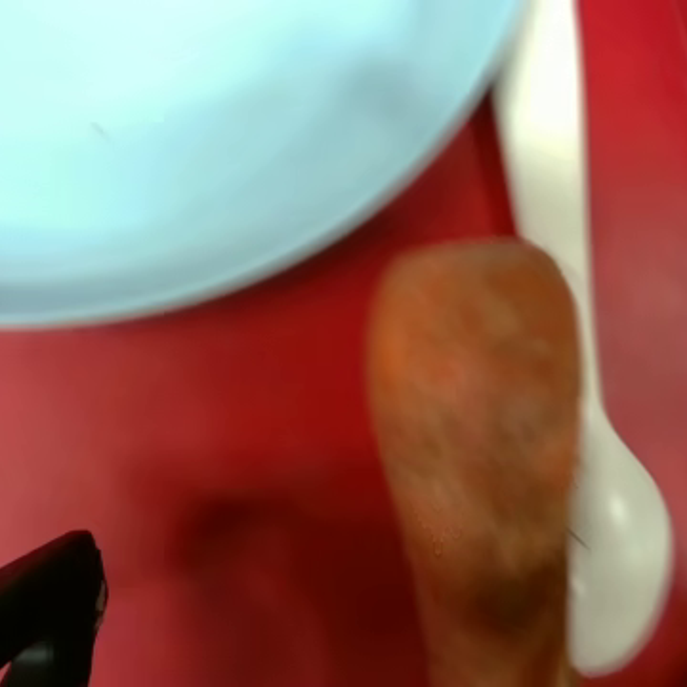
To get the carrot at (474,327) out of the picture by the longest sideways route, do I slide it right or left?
Left
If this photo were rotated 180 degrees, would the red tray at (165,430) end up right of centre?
Yes
